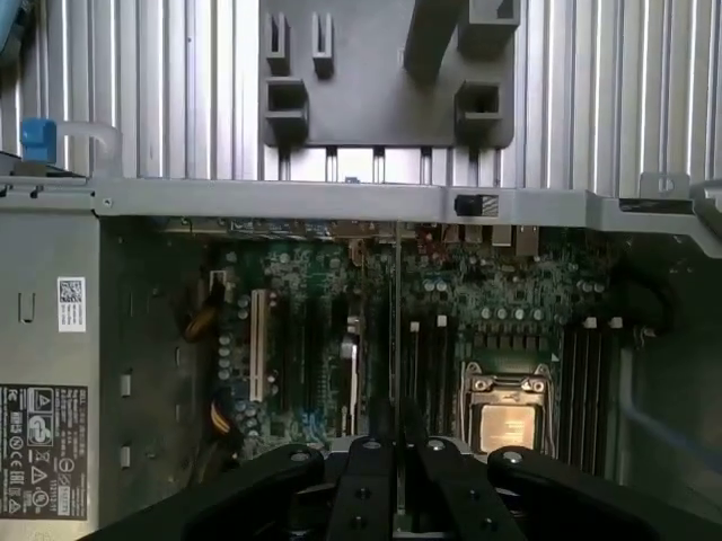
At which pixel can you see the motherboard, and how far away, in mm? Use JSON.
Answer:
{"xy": [304, 327], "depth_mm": 352}

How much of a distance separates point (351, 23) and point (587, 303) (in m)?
0.296

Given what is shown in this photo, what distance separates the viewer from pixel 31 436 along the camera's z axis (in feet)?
0.678

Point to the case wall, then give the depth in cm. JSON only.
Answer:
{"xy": [337, 200], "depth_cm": 20.0}

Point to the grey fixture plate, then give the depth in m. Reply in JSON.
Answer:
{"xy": [372, 96], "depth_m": 0.363}

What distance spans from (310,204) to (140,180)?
7.8 cm

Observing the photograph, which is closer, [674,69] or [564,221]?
[564,221]

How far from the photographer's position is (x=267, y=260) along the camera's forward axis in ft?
1.155

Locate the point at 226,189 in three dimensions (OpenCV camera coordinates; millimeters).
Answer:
(-60, -39, 199)

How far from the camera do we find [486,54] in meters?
0.360

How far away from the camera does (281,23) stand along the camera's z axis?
0.336 metres

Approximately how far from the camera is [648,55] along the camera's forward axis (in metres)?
0.368

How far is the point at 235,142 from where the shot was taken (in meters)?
0.367

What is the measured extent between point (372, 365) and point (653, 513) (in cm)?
28.2

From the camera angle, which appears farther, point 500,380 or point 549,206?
point 500,380

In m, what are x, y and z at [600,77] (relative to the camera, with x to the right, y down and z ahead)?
(0.201, -0.166, 0.367)

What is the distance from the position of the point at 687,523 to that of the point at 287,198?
17.1cm

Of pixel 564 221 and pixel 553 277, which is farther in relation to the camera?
pixel 553 277

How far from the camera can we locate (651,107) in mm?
368

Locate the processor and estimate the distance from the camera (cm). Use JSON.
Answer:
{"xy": [505, 426], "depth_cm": 35.0}

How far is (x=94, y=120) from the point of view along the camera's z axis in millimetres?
363
